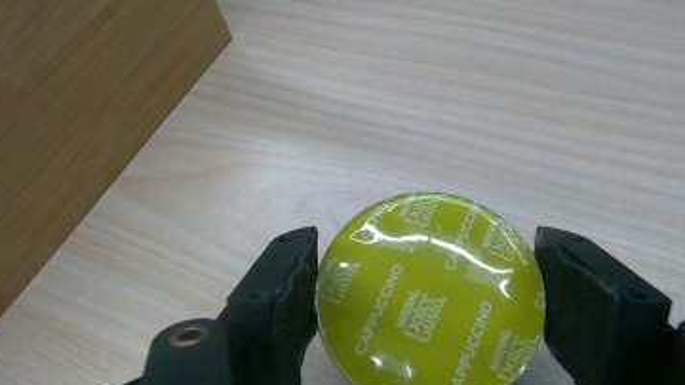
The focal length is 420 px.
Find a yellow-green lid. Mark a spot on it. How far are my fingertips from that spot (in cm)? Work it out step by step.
Where the fingertips would meet: at (421, 252), depth ≈ 11.2 cm
Yellow-green lid: at (430, 290), depth ≈ 8.1 cm
Ahead = object depth - fingertip depth = 8.1 - 11.2 = -3.1 cm
Right of the fingertips ≈ -0.1 cm
Down from the fingertips ≈ 0.6 cm
Distance = √(ahead² + right² + down²) = √((-3.1)² + (-0.1)² + 0.6²) = 3.2 cm
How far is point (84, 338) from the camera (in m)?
0.134
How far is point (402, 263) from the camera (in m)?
0.083
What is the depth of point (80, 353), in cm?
13.1
